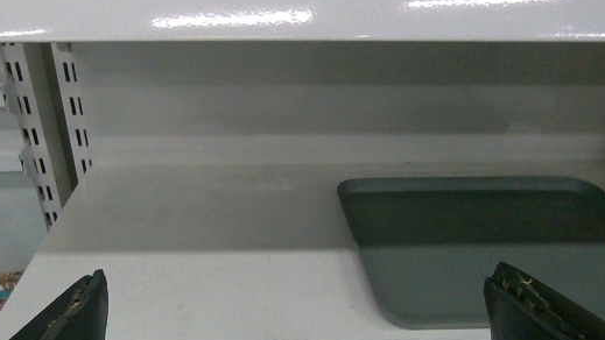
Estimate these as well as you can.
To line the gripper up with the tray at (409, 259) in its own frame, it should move 6.3 in to the right and 10.1 in down.
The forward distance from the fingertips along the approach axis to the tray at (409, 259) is 12.4 in.
